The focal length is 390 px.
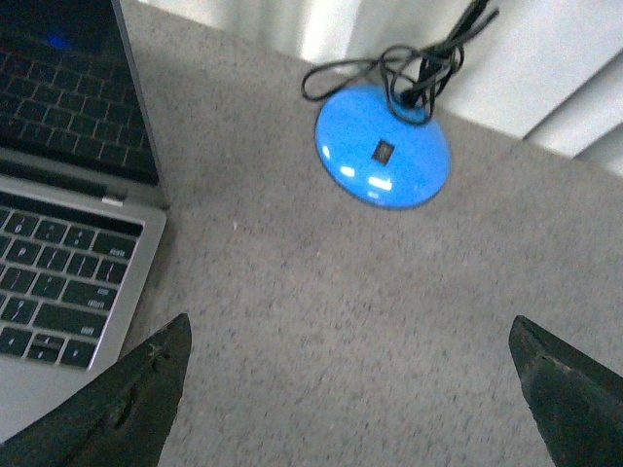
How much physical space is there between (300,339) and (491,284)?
0.609 feet

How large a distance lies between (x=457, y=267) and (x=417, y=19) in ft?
0.786

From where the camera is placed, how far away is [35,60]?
6.17 inches

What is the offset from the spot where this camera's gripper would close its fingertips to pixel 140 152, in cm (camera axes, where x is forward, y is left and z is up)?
(11.9, 10.5, 7.1)

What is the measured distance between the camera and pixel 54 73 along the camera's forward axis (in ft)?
0.535

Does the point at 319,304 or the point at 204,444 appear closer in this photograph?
the point at 204,444

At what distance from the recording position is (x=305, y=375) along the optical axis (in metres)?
0.280

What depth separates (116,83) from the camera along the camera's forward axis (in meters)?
0.166

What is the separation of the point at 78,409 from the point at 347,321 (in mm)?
251

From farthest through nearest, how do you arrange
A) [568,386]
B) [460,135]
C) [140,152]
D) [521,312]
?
[460,135] > [521,312] > [140,152] > [568,386]

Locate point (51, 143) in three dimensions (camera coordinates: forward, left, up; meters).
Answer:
(0.219, 0.149, 0.054)

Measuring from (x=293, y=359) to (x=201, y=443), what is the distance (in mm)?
80

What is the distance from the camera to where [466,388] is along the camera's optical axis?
12.02 inches

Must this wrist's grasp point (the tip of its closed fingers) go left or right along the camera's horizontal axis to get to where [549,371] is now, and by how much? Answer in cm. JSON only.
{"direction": "right", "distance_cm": 4.4}

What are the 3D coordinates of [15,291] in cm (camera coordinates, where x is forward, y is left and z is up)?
(24.6, 19.1, -3.4)

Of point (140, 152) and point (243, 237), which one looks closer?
point (140, 152)

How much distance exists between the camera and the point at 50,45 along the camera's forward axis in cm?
14.8

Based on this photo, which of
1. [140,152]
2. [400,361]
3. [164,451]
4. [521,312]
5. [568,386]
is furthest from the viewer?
[521,312]

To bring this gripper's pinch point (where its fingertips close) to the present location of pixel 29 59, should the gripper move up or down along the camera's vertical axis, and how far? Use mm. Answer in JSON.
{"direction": "up", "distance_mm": 95}

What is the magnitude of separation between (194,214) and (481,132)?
0.323m

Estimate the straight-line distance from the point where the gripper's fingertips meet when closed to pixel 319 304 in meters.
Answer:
0.206

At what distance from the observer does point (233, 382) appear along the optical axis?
0.266 m

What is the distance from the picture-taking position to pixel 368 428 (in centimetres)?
27.6

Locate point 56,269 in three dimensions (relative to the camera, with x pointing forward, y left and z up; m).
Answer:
(0.257, 0.171, -0.021)

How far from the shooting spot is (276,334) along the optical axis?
0.287m

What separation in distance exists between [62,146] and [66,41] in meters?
0.094

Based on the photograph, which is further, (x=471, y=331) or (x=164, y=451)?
(x=471, y=331)
